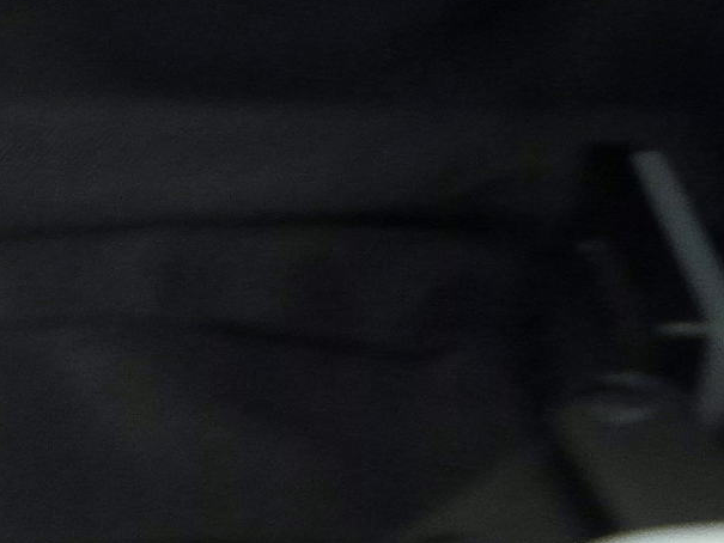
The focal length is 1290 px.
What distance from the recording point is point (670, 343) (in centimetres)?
11.6

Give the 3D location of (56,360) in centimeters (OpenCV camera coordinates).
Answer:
(-5.1, 1.5, 21.5)

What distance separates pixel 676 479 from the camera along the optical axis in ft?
0.341

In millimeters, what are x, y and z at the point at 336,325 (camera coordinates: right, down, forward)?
(-4, 9, 207)

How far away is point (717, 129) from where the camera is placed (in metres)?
0.182

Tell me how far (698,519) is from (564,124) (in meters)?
0.095

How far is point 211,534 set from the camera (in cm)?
23.3

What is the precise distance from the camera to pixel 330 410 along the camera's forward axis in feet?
0.715

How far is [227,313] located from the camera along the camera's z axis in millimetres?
209

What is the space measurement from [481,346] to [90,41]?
0.250 feet

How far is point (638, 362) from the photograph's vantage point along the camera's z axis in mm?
118

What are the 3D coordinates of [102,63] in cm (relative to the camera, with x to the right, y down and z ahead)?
(-3.8, -3.0, 18.5)

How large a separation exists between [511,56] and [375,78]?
0.019 meters

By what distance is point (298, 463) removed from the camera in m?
0.223

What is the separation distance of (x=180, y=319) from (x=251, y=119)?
4.1 centimetres

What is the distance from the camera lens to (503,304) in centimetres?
20.1

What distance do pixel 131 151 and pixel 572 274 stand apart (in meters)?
0.079

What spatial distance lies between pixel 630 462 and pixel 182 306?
0.116 metres
